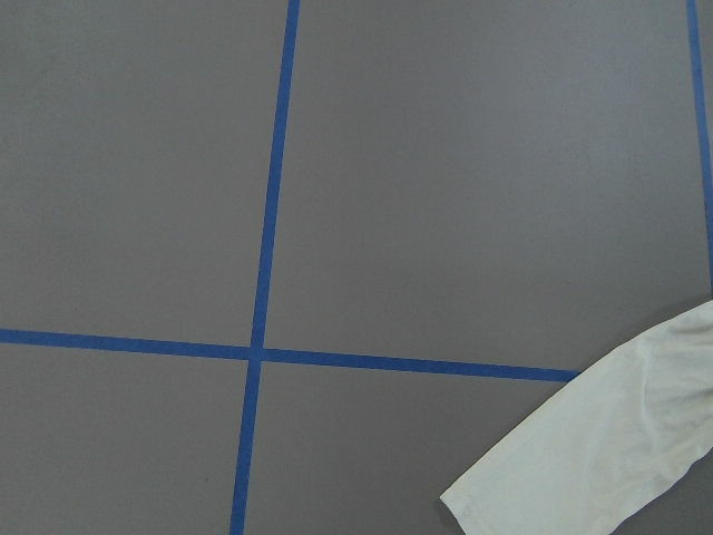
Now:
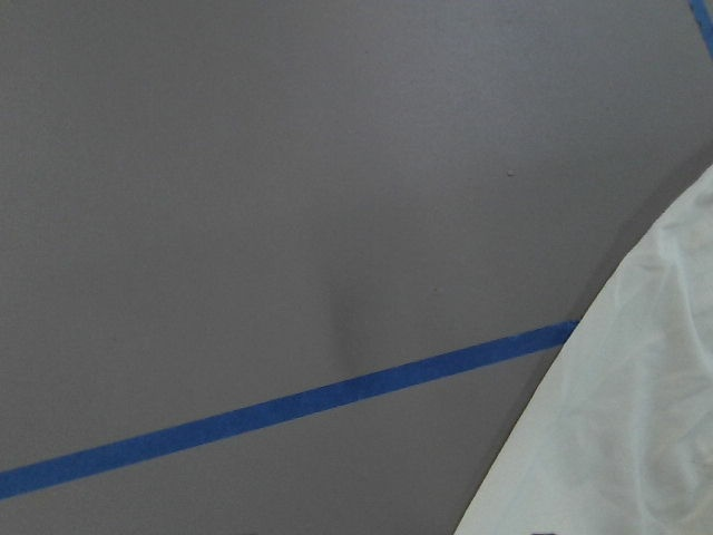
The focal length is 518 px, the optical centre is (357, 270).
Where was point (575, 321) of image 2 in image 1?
[578, 372]
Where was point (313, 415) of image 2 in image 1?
[428, 372]
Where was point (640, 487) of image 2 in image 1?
[587, 470]
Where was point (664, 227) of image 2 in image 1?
[645, 338]
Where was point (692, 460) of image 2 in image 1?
[620, 467]
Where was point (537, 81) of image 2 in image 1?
[597, 235]
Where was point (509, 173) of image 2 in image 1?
[566, 281]
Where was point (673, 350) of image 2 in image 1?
[628, 405]
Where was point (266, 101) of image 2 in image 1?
[448, 205]
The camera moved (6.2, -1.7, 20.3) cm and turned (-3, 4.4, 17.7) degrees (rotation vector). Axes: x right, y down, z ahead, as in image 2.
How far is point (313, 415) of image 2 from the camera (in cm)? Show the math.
Same point in image 1: (428, 372)
Lens distortion: small
Corrected for the turn = (428, 372) rotated by (3, -4.4, -17.7) degrees = (411, 324)
Disparity in x = 411 - 313 = 98 px
Pixels from centre = 411 - 357 = 54 px
Depth = (focal length * move right - pixels from centre * move ahead) / disparity = (518 * 6.2 - 54 * 20.3) / 98 = (3211.6 - 1096.2) / 98 = 2115.4 / 98 = 21.6 cm
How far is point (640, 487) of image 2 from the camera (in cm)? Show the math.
Same point in image 1: (587, 470)
Lens distortion: small
Corrected for the turn = (587, 470) rotated by (3, -4.4, -17.7) degrees = (581, 365)
Disparity in y = 365 - 487 = -122 px
Pixels from centre = 365 - 270 = 95 px
Depth = (focal length * move down - pixels from centre * move ahead) / disparity = (518 * (-1.7) - 95 * 20.3) / (-122) = (-880.6 - 1928.5) / (-122) = -2809.1 / (-122) = 23.0 cm
